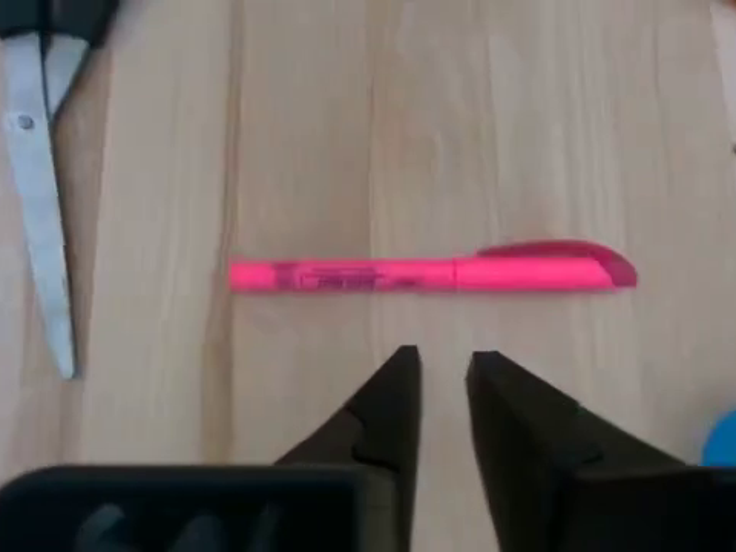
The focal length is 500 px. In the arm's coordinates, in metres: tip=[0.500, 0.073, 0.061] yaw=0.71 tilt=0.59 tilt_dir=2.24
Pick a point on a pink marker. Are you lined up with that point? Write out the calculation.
Pink marker: pixel (430, 273)
Where the gripper would land: (419, 373)
Error right in the picture ≈ 0.003 m
Error up in the picture ≈ 0.034 m
Picture right, in the arm's axes = (cos(yaw), sin(yaw)) = (cos(0.71), sin(0.71)) = (0.758, 0.652)
Picture up, in the arm's axes = (-sin(yaw), cos(yaw)) = (-0.652, 0.758)
Move = error right · picture right + error up · picture up = 0.003 · (0.758, 0.652) + 0.034 · (-0.652, 0.758) = (-0.020, 0.028) m
New position = tip + move = (0.500, 0.073) + (-0.020, 0.028) = (0.480, 0.101) m
Distance to move = √((-0.020)² + 0.028²) = 0.034 m
Lined up (within 0.02 m)? 0.034 ≥ 0.02, so no
